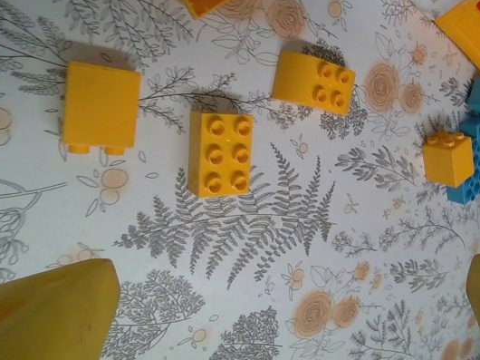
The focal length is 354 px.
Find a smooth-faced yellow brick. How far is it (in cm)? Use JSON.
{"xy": [100, 104], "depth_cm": 16.6}
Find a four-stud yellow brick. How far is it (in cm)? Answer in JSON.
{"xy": [314, 81], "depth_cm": 22.9}
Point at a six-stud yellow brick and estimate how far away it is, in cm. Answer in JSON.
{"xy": [220, 154], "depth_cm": 19.6}
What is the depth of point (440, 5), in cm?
26.2
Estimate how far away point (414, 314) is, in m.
0.374
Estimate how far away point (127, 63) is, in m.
0.184
